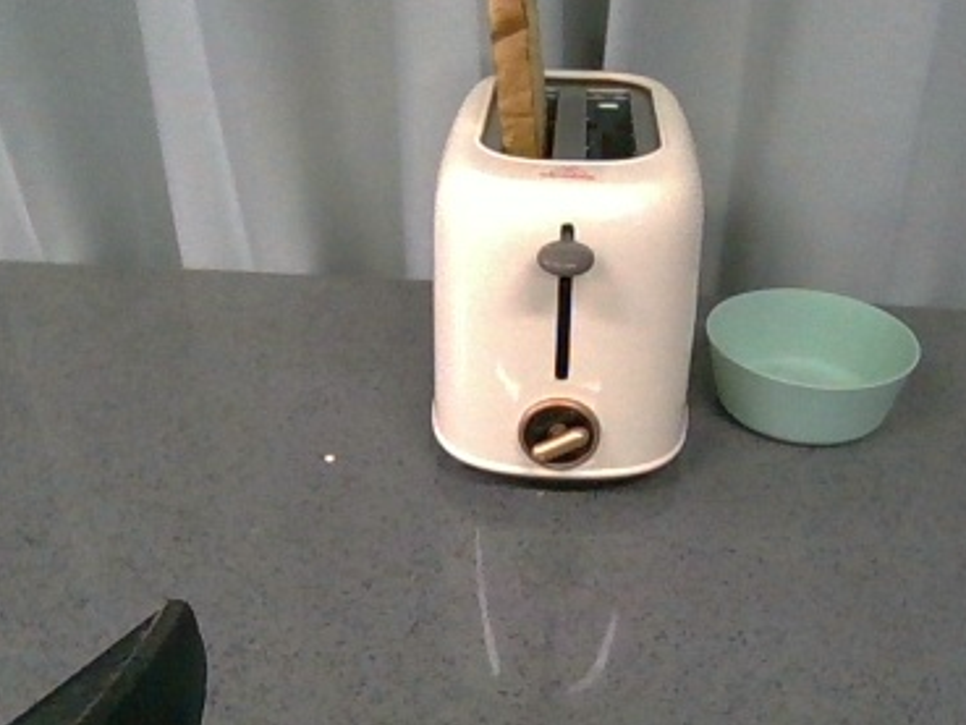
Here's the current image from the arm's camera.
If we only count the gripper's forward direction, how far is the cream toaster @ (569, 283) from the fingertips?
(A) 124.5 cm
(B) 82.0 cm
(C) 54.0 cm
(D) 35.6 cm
(D)
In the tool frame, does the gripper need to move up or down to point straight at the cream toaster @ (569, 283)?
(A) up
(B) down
(B)
